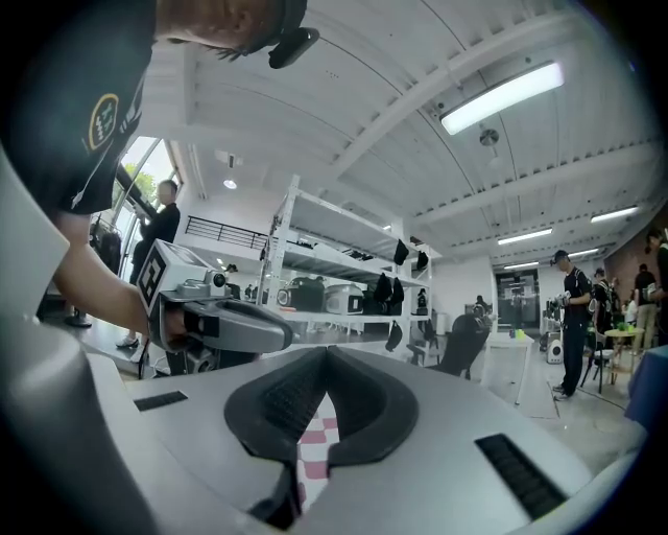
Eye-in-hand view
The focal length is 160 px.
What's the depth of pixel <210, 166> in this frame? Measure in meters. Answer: 3.94m
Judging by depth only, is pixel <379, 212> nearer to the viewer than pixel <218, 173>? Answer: Yes
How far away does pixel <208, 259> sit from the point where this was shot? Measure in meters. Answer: 5.98m
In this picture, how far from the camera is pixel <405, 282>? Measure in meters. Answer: 1.71m
